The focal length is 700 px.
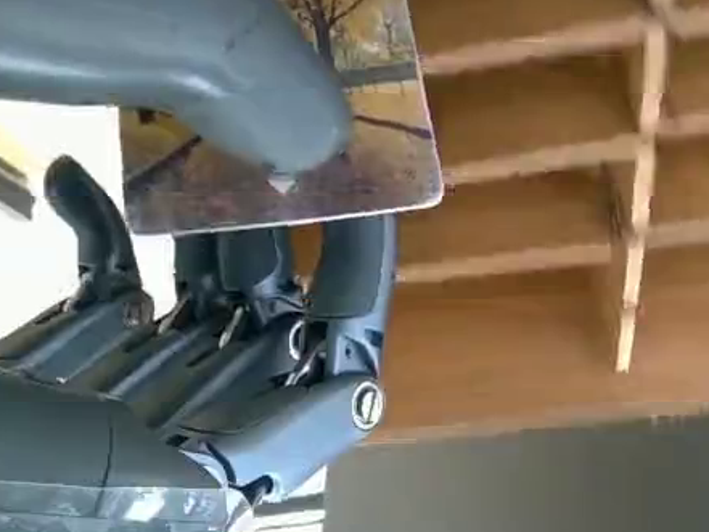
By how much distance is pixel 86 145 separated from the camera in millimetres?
302

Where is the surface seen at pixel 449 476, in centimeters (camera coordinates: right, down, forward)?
(4.2, 9.3, 31.2)

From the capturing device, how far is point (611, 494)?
0.280 m

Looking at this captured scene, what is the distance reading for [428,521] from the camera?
0.998 ft

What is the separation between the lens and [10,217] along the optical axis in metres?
0.299

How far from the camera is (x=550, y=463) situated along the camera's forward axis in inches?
11.63

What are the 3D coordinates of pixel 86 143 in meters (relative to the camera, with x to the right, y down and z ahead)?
(-0.119, -0.054, 0.301)

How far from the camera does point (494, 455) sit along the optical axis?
1.013 ft

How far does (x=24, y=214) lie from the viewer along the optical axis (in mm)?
307

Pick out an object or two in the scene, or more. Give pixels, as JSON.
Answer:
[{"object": "card", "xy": [381, 148]}]

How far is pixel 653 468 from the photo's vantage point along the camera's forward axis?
0.917 ft

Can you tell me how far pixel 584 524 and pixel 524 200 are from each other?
0.160m
